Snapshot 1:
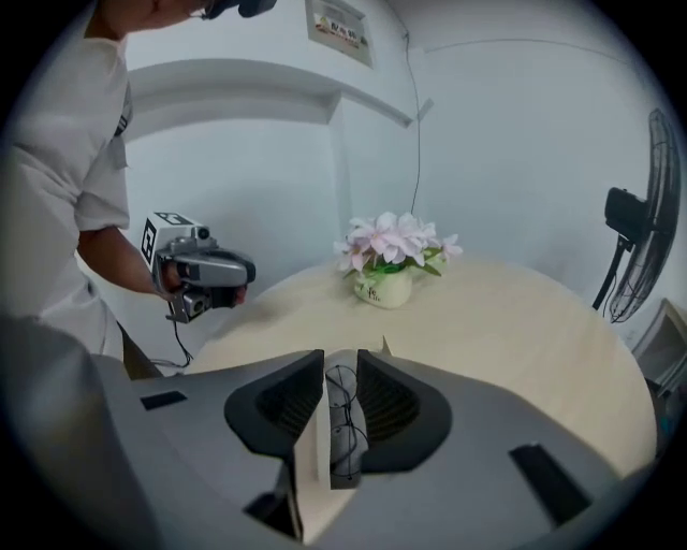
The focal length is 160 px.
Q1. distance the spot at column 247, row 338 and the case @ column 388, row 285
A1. 0.301 metres

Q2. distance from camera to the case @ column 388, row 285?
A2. 0.302 metres

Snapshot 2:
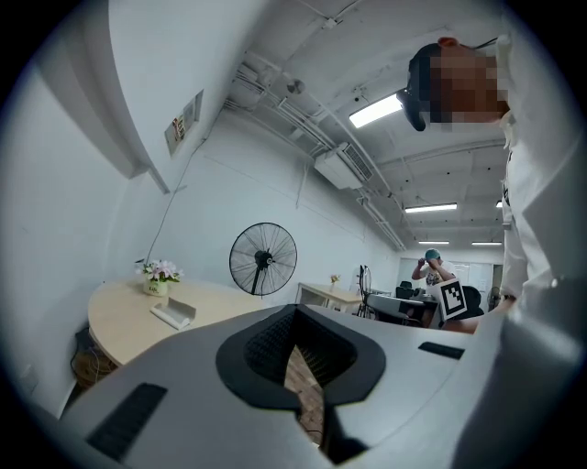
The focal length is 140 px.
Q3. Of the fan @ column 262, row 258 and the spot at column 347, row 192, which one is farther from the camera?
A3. the spot at column 347, row 192

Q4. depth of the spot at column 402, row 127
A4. 1.689 metres

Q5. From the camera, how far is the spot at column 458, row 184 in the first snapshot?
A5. 0.976 metres

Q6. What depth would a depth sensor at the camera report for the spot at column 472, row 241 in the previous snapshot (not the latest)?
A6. 1.068 metres

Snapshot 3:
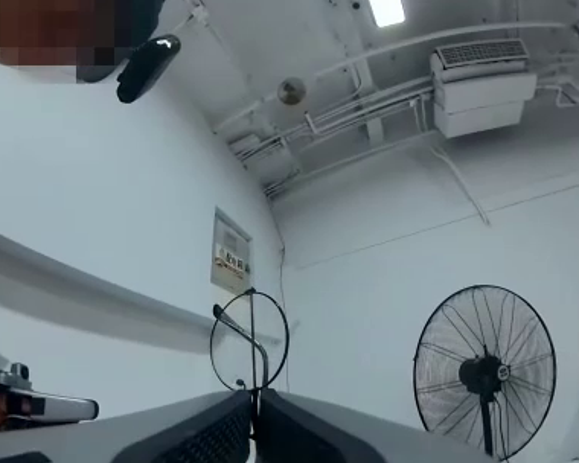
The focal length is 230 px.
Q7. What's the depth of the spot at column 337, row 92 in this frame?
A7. 2.073 metres

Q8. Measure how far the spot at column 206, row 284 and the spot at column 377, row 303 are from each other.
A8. 1.306 metres

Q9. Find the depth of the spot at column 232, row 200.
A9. 1.814 metres

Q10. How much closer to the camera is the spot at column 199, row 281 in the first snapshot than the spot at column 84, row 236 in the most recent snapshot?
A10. 0.468 metres

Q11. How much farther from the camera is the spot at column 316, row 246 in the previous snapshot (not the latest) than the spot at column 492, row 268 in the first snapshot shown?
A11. 2.458 metres

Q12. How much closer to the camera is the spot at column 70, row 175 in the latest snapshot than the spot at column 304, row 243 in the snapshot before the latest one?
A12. 2.049 metres

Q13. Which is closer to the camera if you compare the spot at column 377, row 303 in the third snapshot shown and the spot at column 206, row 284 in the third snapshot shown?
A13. the spot at column 206, row 284 in the third snapshot shown

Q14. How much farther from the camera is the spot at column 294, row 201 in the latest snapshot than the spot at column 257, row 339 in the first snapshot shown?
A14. 2.372 metres

